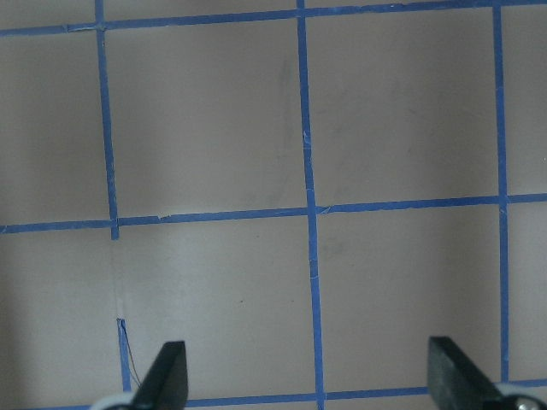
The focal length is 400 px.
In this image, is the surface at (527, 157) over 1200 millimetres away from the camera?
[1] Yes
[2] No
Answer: [2] No
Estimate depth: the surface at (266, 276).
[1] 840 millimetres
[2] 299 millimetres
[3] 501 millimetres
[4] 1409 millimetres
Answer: [3] 501 millimetres
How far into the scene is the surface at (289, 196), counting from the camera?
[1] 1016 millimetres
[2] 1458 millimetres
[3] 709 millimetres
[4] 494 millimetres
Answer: [4] 494 millimetres
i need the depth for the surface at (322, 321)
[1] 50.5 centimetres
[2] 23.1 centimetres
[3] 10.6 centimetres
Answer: [1] 50.5 centimetres
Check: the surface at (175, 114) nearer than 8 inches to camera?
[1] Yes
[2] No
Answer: [2] No
